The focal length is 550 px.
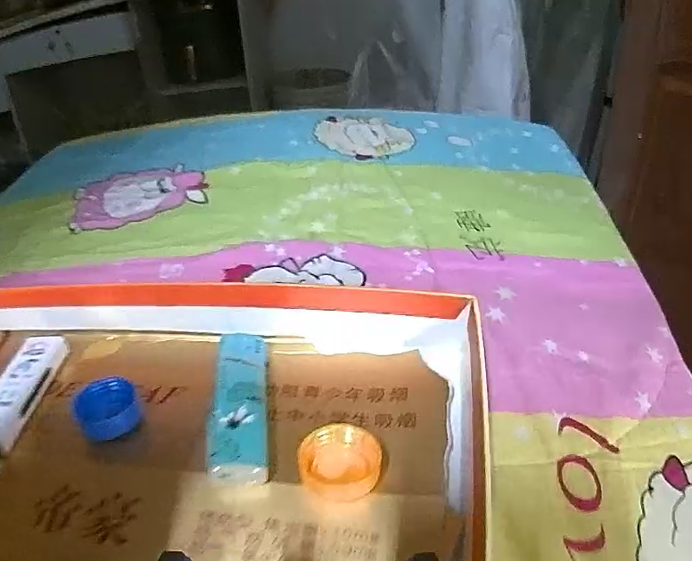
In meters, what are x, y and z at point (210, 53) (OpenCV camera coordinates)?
(-0.398, -0.738, 1.608)

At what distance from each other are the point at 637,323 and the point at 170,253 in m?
0.285

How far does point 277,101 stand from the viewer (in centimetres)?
180.8

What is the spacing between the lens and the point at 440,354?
24.8cm

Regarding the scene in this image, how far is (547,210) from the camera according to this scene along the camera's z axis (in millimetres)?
383

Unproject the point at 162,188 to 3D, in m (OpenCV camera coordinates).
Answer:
(-0.144, -0.079, 0.425)

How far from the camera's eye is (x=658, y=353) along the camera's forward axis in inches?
10.43

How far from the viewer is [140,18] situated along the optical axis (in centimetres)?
145.8

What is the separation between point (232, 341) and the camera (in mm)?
251

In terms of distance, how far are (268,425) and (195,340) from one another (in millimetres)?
71

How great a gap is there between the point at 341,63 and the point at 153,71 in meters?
0.700

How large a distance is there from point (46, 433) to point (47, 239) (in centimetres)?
21.2

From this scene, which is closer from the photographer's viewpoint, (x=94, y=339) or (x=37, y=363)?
(x=37, y=363)

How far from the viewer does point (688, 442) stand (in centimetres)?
21.7

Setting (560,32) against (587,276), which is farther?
(560,32)

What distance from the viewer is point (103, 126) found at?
1.758 metres

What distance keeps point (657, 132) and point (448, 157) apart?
570mm

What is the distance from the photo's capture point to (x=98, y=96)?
1.689 m

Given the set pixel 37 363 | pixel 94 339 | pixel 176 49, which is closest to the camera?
pixel 37 363

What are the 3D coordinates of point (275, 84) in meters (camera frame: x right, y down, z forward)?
(-0.232, -0.715, 1.881)

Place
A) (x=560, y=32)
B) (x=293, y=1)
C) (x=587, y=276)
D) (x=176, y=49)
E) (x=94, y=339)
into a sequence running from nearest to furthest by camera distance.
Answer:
(x=94, y=339), (x=587, y=276), (x=560, y=32), (x=176, y=49), (x=293, y=1)

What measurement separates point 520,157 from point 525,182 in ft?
0.170

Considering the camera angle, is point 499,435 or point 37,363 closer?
point 499,435
